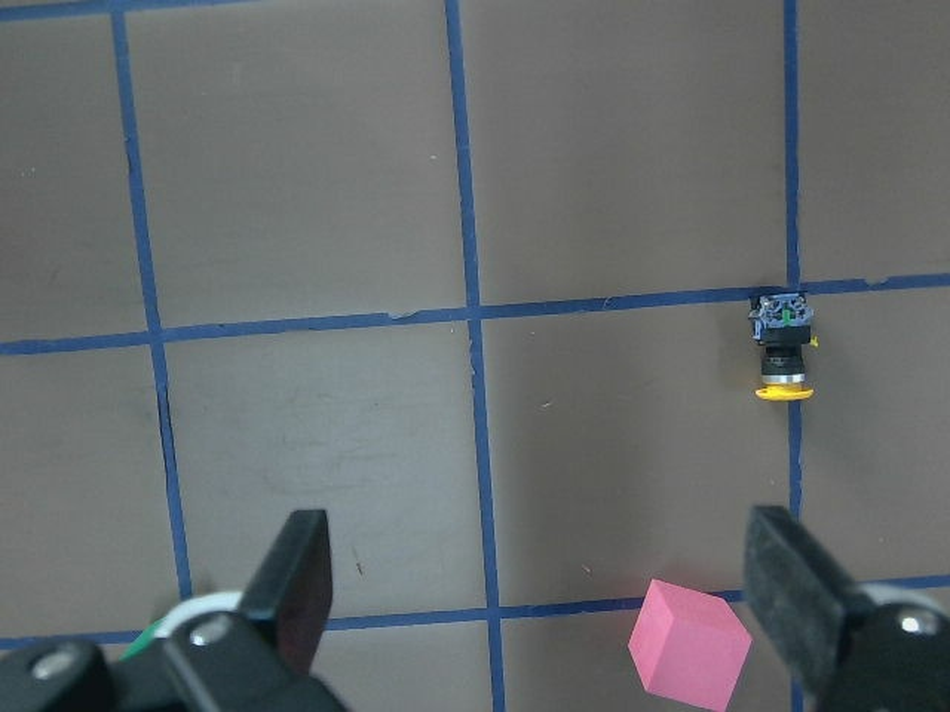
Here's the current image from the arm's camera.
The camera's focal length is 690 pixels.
From the end effector fingertips to the pink cube seen at (x=690, y=644) it is 38.0 cm.
